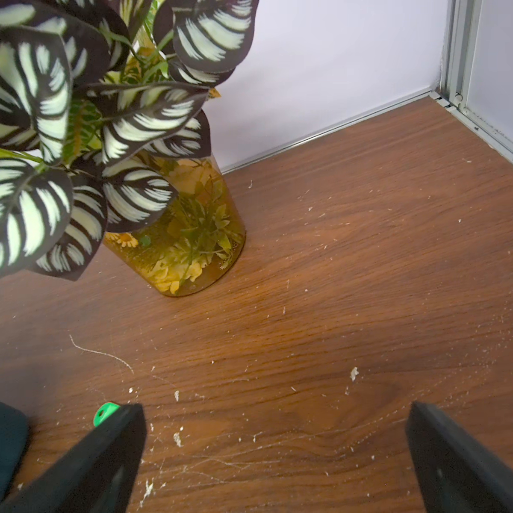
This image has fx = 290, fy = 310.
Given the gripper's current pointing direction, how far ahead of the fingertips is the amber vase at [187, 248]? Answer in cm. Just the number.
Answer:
22.7
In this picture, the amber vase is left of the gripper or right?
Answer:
left
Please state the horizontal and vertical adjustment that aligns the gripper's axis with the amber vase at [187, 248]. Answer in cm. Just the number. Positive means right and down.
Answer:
-8.9, 4.5
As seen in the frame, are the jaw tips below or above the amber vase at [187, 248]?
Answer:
below
